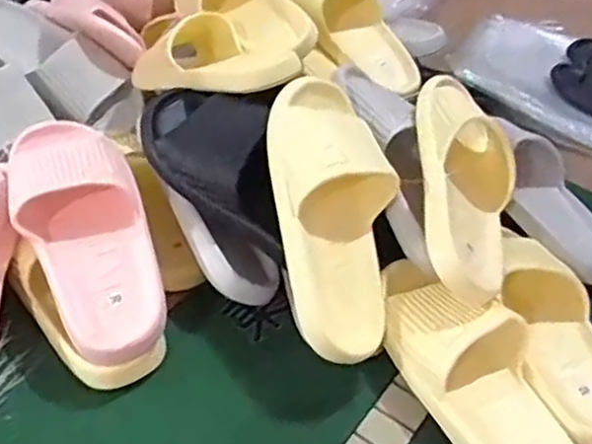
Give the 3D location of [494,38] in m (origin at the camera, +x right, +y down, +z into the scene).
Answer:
(0.312, -0.288, 1.033)

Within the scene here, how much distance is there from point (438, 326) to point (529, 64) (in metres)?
0.59

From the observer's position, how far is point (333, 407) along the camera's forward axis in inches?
22.81

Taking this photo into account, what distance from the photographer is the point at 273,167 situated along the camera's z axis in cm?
59.3

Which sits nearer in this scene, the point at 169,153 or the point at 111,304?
the point at 111,304

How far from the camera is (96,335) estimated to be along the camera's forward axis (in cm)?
55.8

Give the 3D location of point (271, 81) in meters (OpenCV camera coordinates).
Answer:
(-0.023, -0.138, 0.648)

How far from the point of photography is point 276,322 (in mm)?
633

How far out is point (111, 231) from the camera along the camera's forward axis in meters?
0.59

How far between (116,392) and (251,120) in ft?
0.88

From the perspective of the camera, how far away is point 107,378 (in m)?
0.56

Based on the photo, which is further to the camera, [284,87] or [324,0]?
[324,0]

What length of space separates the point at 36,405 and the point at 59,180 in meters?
0.19

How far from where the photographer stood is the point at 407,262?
0.63m

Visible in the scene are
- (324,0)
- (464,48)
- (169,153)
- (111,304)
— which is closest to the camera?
(111,304)

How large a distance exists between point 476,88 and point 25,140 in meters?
0.59

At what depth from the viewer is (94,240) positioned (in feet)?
1.92

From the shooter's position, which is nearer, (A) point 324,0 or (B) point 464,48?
(A) point 324,0

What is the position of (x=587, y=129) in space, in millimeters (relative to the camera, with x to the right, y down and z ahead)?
(403, -128, 918)

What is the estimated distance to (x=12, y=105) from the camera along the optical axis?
0.74 meters

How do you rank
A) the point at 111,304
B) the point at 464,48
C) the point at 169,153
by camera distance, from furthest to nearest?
the point at 464,48, the point at 169,153, the point at 111,304

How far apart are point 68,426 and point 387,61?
546 millimetres

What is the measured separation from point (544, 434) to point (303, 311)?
0.21 m
